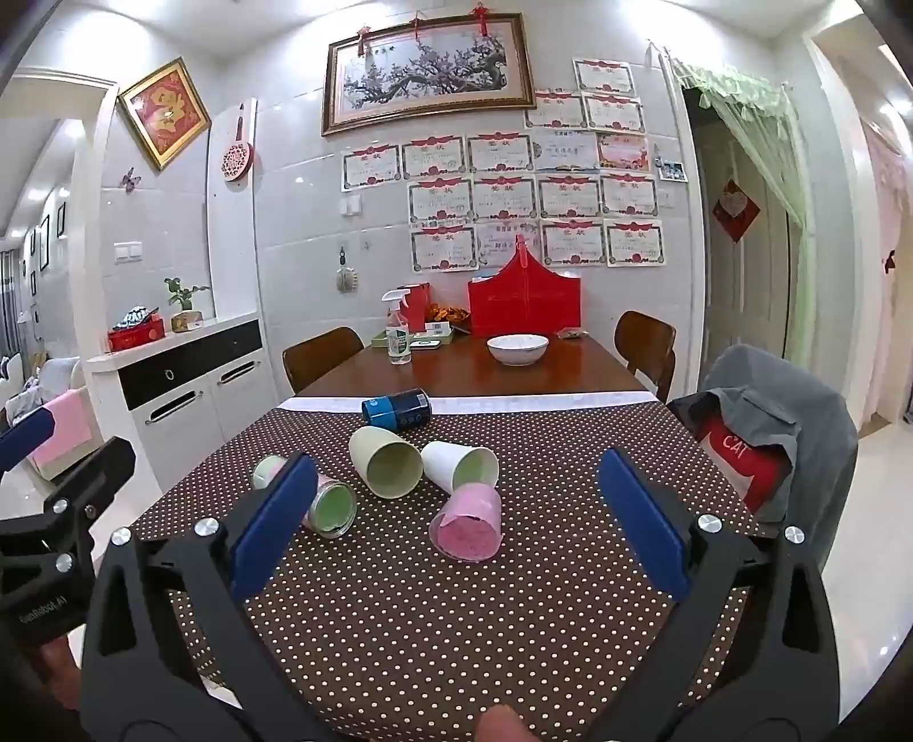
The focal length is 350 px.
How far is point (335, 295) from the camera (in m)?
1.57
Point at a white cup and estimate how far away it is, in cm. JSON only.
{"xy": [451, 464], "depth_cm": 39.4}
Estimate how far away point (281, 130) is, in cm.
138.0
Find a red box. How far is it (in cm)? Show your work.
Position in the image: (528, 297)
Opposite edges: (468, 287), (580, 283)
Apparent size = sqrt((580 - 468)^2 + (287 - 283)^2) = 112 px
True size ≈ 42.1 cm
Distance from the camera = focal length * true size / apparent size = 350 * 42.1 / 112 = 131.6 cm
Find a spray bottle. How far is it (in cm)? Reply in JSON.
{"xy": [398, 328], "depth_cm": 102.9}
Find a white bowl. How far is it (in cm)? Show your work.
Position in the image: (512, 357)
Opposite edges: (489, 350), (545, 350)
Apparent size = 545 - 489 = 56 px
True size ≈ 14.9 cm
Distance from the camera = focal length * true size / apparent size = 350 * 14.9 / 56 = 93.1 cm
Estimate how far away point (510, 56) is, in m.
1.17
